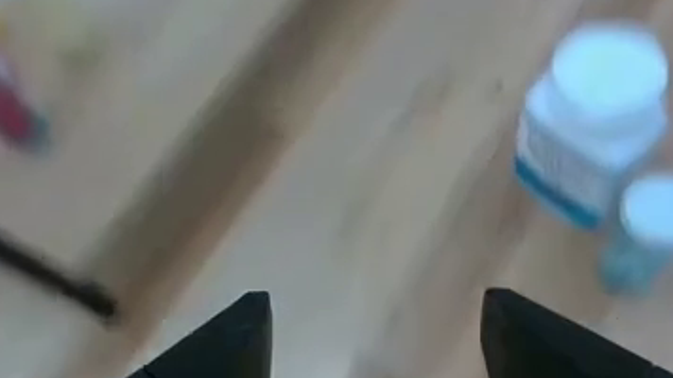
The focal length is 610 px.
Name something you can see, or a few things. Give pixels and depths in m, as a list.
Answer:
- small teal bottle [653, 229]: 0.215 m
- blue label [573, 184]: 0.257 m

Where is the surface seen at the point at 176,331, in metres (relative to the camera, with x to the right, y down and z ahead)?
(-0.077, 0.069, 0.291)

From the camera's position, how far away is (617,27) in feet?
1.09

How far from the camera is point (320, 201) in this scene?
0.31 metres

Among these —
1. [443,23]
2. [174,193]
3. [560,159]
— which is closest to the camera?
[560,159]

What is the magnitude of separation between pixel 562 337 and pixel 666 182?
6.54 inches

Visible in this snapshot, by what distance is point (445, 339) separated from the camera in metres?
0.27

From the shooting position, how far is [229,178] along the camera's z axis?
0.33 meters

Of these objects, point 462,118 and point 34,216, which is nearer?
point 34,216

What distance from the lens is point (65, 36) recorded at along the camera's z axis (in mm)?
333

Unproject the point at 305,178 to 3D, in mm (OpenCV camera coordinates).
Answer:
(-17, -5, 320)

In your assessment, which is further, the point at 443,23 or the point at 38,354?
the point at 443,23

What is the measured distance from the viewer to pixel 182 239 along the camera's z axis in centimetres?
31.4

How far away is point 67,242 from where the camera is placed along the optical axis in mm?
270

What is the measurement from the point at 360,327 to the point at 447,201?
0.247 ft

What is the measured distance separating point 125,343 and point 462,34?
0.796 ft

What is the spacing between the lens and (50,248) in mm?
270

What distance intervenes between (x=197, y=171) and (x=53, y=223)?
0.269 ft
